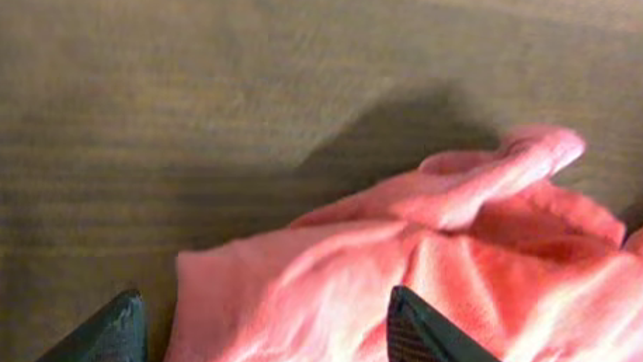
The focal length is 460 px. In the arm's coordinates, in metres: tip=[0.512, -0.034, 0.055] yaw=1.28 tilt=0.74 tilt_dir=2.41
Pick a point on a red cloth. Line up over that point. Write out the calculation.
Red cloth: pixel (591, 312)
Spot straight below the gripper: (213, 291)
Gap right in the image ≈ 0.144 m
Gap up in the image ≈ -0.011 m
Image right, in the arm's axes = (cos(yaw), sin(yaw)) = (cos(1.28), sin(1.28)) = (0.287, 0.958)
Image up, in the arm's axes = (-sin(yaw), cos(yaw)) = (-0.958, 0.287)
Move = gap right × image right + gap up × image up = 0.144 × (0.287, 0.958) + (-0.011) × (-0.958, 0.287) = (0.052, 0.135) m
Target = tip + move = (0.512, -0.034) + (0.052, 0.135) = (0.564, 0.101) m
Distance to move = √(0.052² + 0.135²) = 0.145 m
Lined up before moving (within 0.02 m)? 0.145 ≥ 0.02, so no
